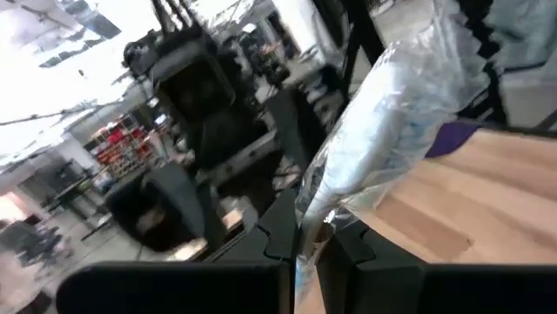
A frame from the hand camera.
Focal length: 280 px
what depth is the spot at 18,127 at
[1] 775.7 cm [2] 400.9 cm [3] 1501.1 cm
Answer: 2
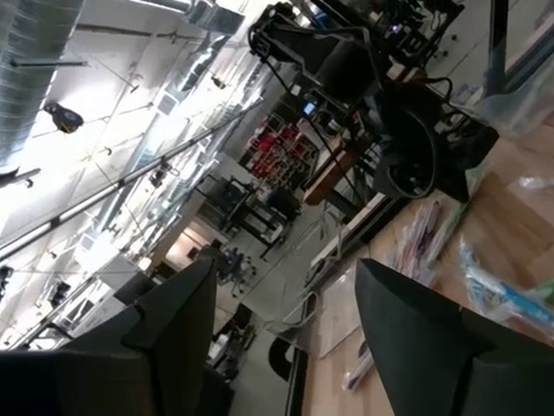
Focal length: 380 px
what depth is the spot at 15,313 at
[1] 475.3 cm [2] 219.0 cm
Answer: 1
